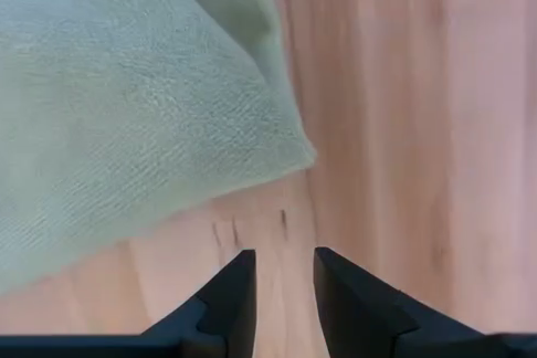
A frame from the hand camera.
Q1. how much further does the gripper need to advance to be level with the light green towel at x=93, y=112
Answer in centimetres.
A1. 4.7

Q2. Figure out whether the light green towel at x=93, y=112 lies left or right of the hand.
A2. left

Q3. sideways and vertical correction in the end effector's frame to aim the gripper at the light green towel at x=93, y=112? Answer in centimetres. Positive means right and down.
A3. (-7.2, -4.1)

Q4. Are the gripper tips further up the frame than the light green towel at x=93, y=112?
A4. no

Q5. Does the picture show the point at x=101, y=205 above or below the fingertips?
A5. above

